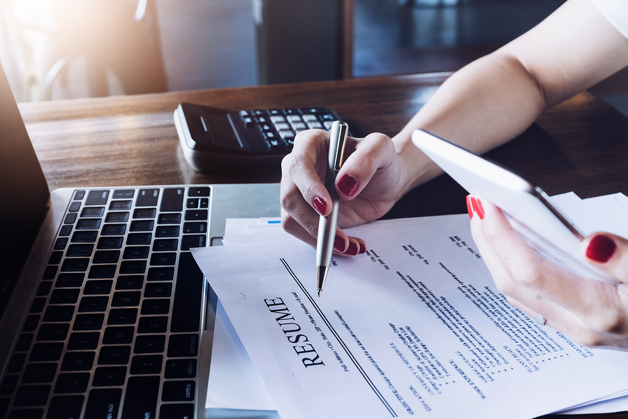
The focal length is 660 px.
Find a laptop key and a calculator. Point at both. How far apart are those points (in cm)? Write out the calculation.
Laptop key: at (187, 296), depth ≈ 47.7 cm
Calculator: at (243, 135), depth ≈ 67.0 cm
Difference in the image plane ≈ 14.0 cm
Depth difference = 67.0 - 47.7 = 19.3 cm
Straight-line distance = √(difference in the image plane² + depth difference²) = √(14.0² + 19.3²) = 23.8 cm
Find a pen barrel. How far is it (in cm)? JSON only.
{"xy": [327, 229], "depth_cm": 49.8}
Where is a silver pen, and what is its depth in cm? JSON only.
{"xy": [333, 216], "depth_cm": 50.5}
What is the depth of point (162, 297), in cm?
47.6
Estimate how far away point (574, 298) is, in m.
0.399
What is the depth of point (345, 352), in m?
0.433
